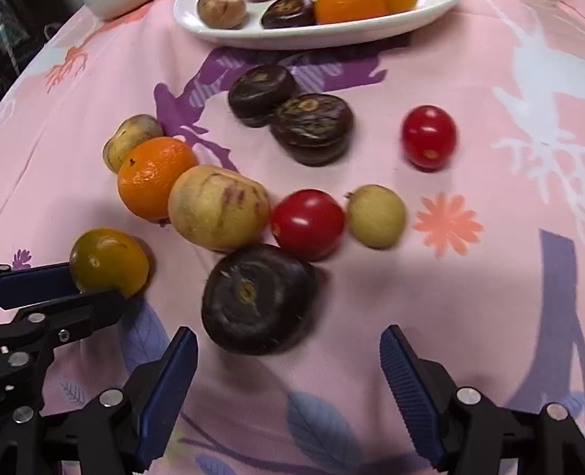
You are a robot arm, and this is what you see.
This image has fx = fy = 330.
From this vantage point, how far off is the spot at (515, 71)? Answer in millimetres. 167 mm or so.
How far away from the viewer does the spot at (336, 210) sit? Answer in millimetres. 135 mm, roughly.
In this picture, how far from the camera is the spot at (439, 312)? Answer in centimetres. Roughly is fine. Roughly 13 cm.
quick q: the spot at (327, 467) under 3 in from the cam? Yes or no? No.
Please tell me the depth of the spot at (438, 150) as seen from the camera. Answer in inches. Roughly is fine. About 6 in.
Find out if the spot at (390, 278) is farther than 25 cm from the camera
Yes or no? No.
